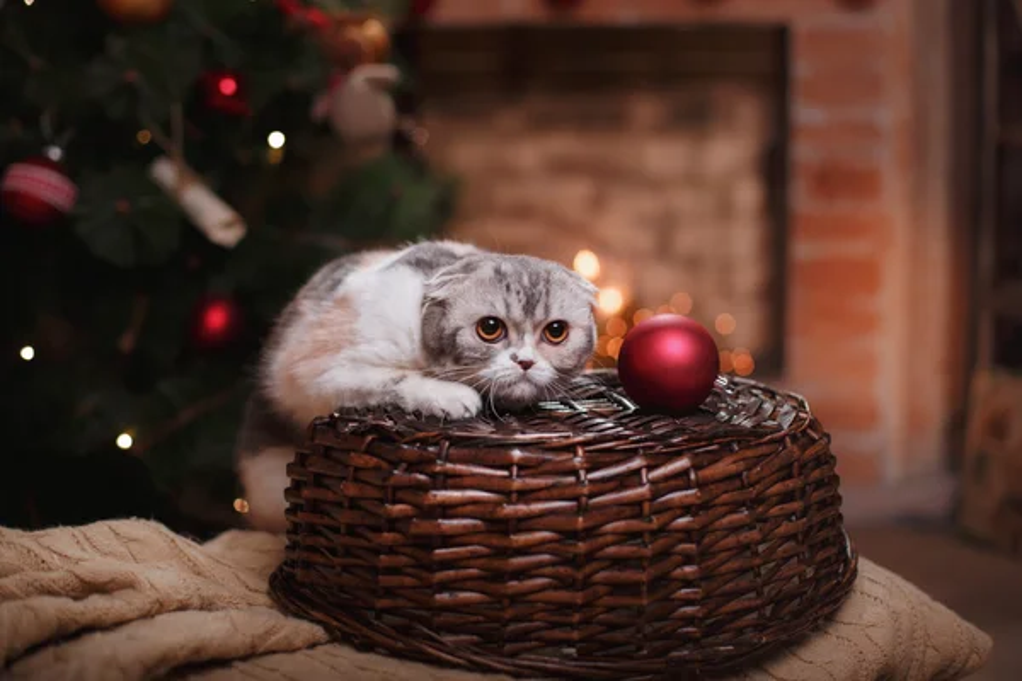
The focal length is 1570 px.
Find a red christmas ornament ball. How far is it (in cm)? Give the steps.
Location: (668, 363)
Endpoints: (619, 361), (719, 365)
Apparent size = √((719 − 619)² + (365 − 361)²) = 100 px
Actual size ≈ 8.3 cm
Depth = focal length × actual size ÷ apparent size = 1570 × 8.3 ÷ 100 = 130.3 cm
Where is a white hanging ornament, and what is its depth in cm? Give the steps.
Location: (198, 201)
Endpoints: (154, 160), (239, 240)
Apparent size = √((239 − 154)² + (240 − 160)²) = 117 px
Actual size ≈ 13.9 cm
Depth = focal length × actual size ÷ apparent size = 1570 × 13.9 ÷ 117 = 186.5 cm
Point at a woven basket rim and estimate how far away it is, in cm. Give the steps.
Location: (585, 404)
Endpoints: (309, 428), (809, 411)
Apparent size = √((809 − 309)² + (428 − 411)²) = 500 px
Actual size ≈ 40.2 cm
Depth = focal length × actual size ÷ apparent size = 1570 × 40.2 ÷ 500 = 126.2 cm
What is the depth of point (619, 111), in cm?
251.9
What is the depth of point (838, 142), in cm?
242.3
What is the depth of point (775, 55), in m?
2.48
